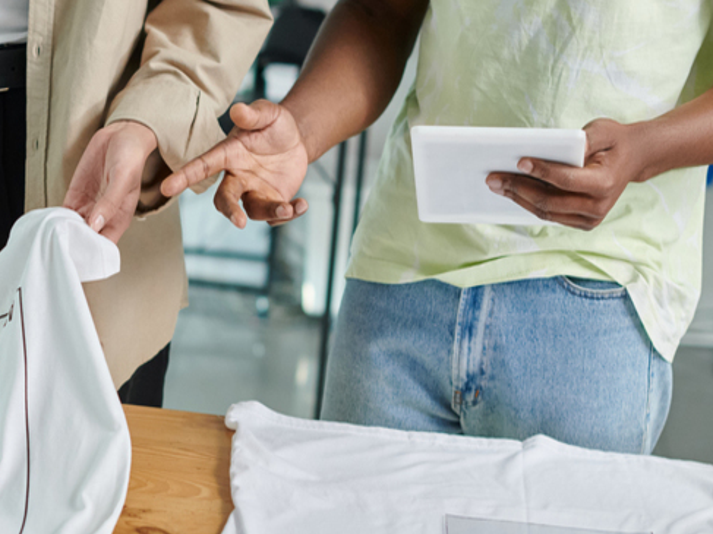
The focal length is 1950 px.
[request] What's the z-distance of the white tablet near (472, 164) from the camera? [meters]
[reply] 1.83 m
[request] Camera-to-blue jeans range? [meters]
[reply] 2.02 m
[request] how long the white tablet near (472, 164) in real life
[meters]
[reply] 0.16 m
